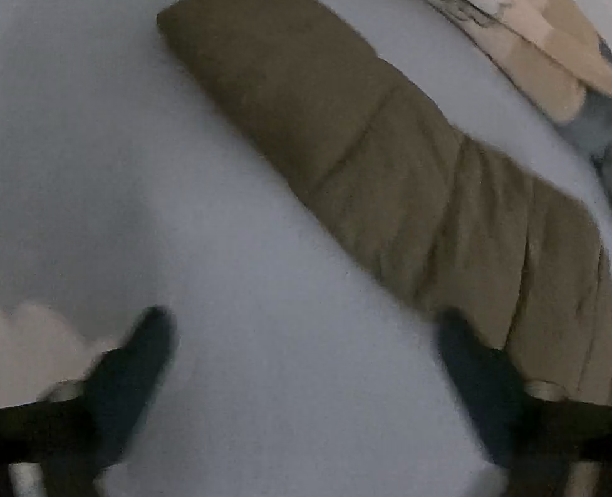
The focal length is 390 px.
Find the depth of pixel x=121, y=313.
Pixel x=121, y=313 sits about 15.4 cm away.
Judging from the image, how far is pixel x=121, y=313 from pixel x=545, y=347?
Roughly 24.2 cm in a straight line.
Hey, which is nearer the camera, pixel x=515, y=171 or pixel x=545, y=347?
It's pixel x=545, y=347.
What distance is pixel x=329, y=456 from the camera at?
Close to 16.6 cm.
